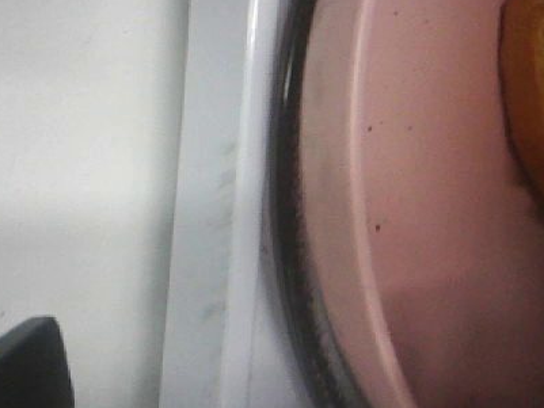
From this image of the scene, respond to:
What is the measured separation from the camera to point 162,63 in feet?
0.573

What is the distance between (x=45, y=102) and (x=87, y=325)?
0.185ft

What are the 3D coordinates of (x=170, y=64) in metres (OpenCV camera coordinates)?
(-0.026, -0.036, 0.176)

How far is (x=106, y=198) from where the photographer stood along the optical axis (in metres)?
0.172

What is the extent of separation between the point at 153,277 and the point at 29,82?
2.33 inches

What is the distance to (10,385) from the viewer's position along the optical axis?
0.097 meters

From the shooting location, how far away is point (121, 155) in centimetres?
17.2

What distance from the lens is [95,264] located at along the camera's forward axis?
0.568ft

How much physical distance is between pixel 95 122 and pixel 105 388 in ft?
0.225

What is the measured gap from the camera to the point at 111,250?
17.5 cm

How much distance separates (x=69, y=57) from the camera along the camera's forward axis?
0.528 feet

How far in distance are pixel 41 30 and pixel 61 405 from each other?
8.4 centimetres

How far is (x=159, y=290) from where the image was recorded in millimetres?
185

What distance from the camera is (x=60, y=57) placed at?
160 millimetres

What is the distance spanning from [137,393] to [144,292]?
0.028m

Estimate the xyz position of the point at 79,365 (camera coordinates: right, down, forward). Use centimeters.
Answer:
(-4.8, 4.0, 17.5)

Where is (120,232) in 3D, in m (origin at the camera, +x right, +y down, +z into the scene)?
(-0.039, 0.007, 0.176)
